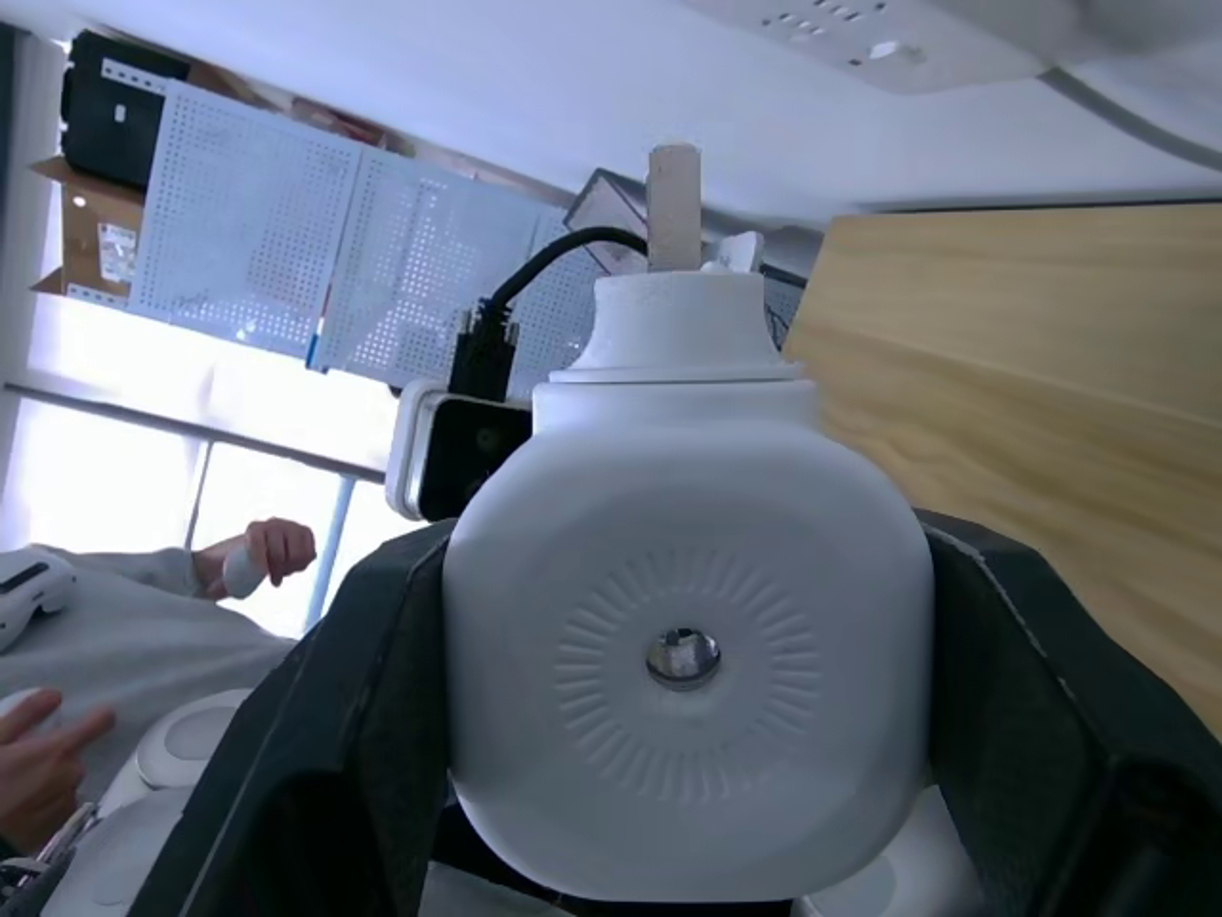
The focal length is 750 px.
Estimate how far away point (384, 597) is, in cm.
7.3
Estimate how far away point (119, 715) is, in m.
0.68
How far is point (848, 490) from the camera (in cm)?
8.0
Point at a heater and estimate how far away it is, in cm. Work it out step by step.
Position in the image: (678, 650)
Edges: (457, 524), (919, 524)
Size in pixels = 919 - 457 = 462 px
Real size: about 5.2 cm
Depth = focal length * real size / size in pixels = 750 * 5.2 / 462 = 8.4 cm
